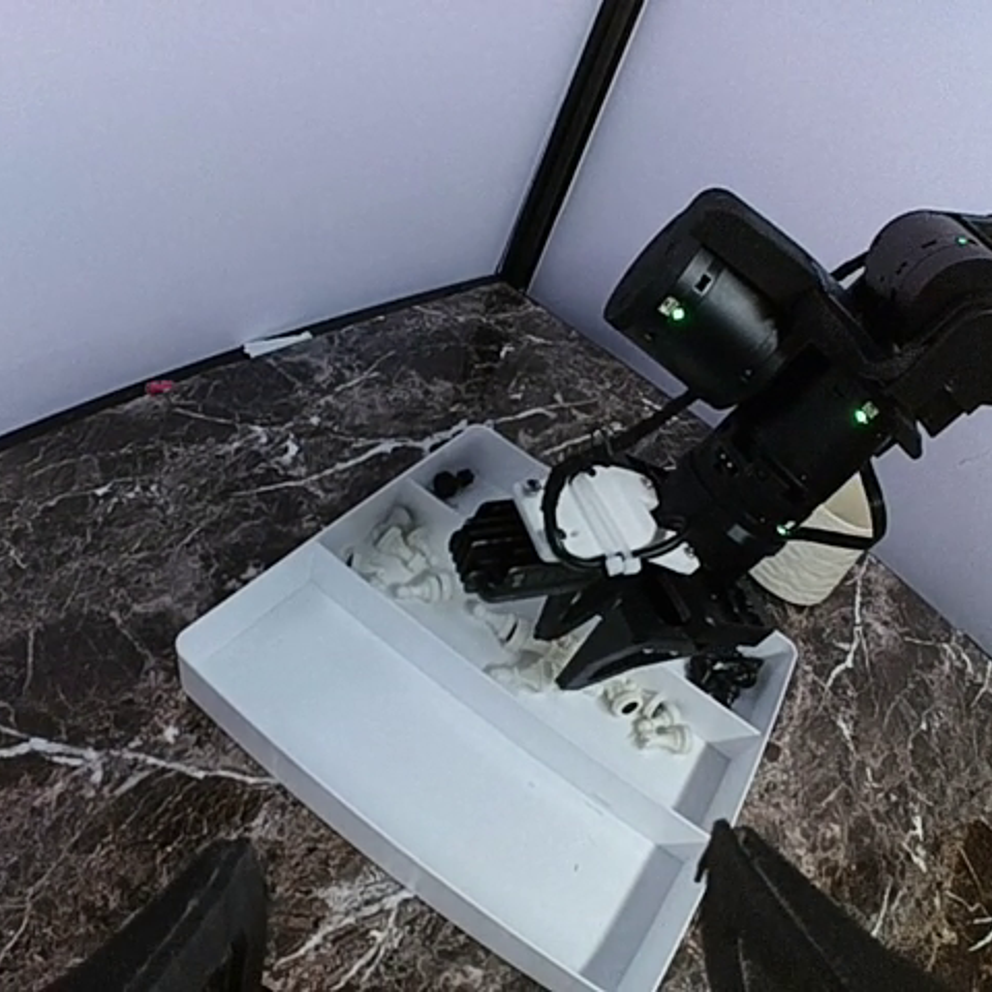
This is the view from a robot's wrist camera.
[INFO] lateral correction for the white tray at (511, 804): Right.
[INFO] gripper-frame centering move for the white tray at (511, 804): 18 mm to the right, 185 mm down.
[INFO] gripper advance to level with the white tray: 177 mm.
